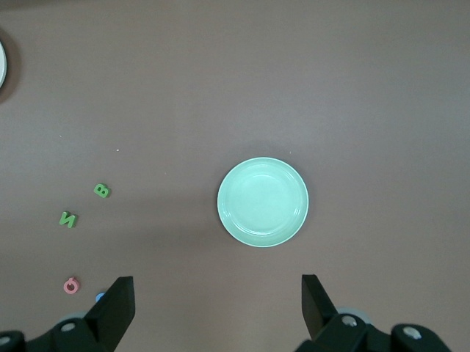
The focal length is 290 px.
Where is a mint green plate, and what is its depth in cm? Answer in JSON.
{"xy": [263, 194], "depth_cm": 64.0}
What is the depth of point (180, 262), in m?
0.658
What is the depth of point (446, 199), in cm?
63.9
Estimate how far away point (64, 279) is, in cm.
66.4
